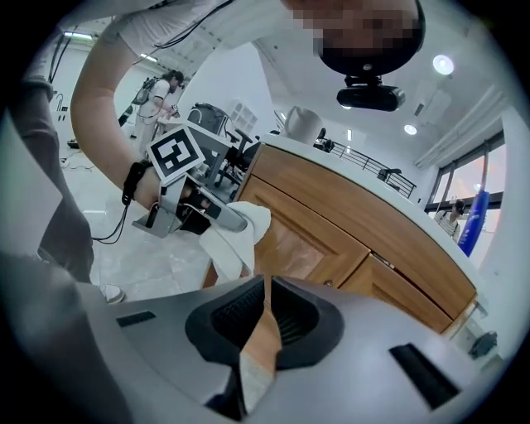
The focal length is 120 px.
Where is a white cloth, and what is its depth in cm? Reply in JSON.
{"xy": [230, 251], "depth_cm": 21.1}
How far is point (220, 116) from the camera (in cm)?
190.8
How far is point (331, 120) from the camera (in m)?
5.621
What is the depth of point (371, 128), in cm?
455.2
